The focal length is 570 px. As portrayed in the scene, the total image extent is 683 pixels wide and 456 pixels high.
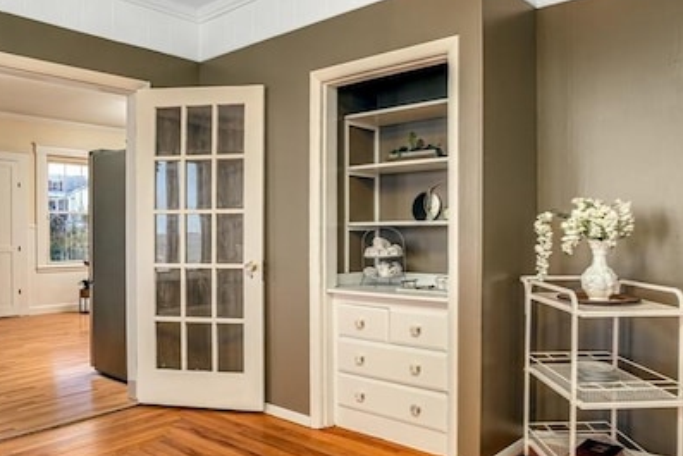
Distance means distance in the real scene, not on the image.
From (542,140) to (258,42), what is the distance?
1949mm

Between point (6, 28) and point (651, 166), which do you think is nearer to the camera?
point (651, 166)

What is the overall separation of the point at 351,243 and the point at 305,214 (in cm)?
37

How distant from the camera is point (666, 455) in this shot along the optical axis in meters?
2.71

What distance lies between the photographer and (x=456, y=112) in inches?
110

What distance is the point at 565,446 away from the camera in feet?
8.71

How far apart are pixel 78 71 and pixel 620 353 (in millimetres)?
3528

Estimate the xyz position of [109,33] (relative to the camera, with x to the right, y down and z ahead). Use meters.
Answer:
(-1.48, -1.24, 3.78)

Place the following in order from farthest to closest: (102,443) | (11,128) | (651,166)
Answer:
(11,128) → (102,443) → (651,166)

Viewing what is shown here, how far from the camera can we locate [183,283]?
3.86 metres

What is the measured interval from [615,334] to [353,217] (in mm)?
1679

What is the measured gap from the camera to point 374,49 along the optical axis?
3.17m

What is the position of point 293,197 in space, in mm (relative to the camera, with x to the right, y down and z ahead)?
(-294, -192, 3607)

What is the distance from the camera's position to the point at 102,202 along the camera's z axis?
4.77 m

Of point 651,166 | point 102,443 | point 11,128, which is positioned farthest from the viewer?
point 11,128

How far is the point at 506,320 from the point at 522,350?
237mm

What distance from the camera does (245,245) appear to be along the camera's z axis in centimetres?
376

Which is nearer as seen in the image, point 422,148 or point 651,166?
point 651,166

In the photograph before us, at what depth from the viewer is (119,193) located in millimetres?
4627

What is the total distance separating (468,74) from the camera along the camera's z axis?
2.76m

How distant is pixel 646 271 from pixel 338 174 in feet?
5.95

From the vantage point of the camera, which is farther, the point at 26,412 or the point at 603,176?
the point at 26,412

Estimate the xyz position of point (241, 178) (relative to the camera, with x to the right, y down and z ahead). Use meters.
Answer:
(-0.64, -0.32, 3.78)
